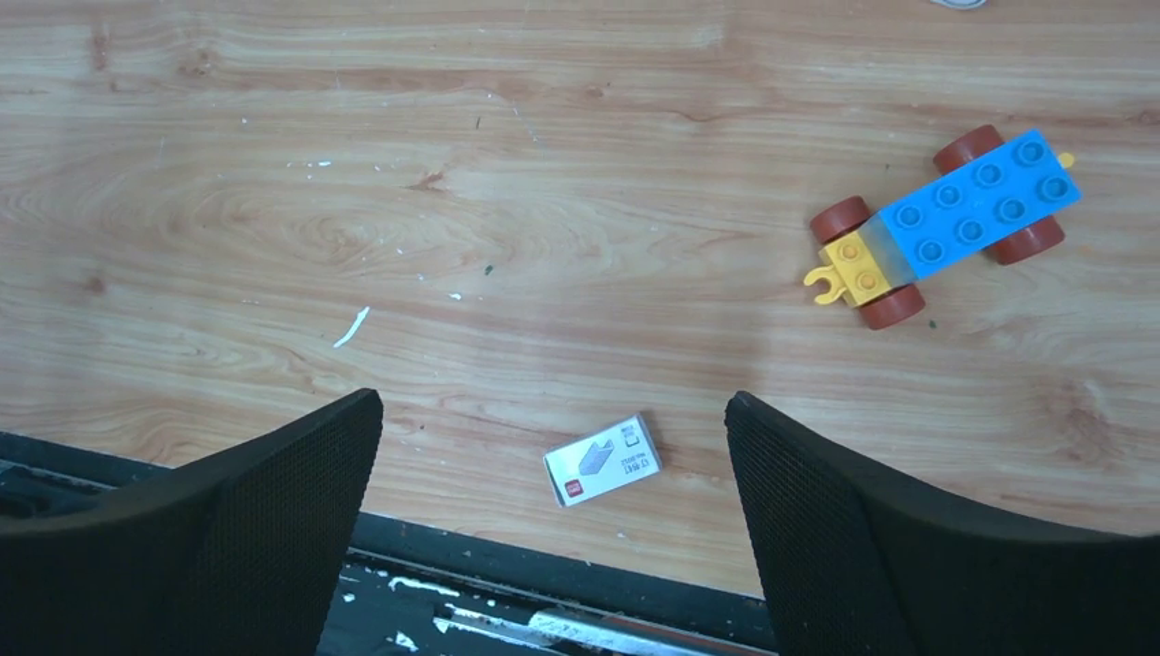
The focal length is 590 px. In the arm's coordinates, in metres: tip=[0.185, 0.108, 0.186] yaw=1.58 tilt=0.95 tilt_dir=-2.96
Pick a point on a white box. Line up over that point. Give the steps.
White box: pixel (603, 459)
Going straight down, the gripper lands at: (642, 379)
Offset right in the image ≈ -0.018 m
Offset up in the image ≈ -0.042 m
Image right, in the arm's axes = (cos(yaw), sin(yaw)) = (cos(1.58), sin(1.58)) = (-0.009, 1.000)
Image up, in the arm's axes = (-sin(yaw), cos(yaw)) = (-1.000, -0.009)
Move = offset right × image right + offset up × image up = -0.018 × (-0.009, 1.000) + (-0.042) × (-1.000, -0.009) = (0.042, -0.018) m
New position = tip + move = (0.185, 0.108) + (0.042, -0.018) = (0.227, 0.090) m
Distance to move = √(0.042² + (-0.018)²) = 0.046 m
Lined up before moving (within 0.02 m)? 0.046 ≥ 0.02, so no
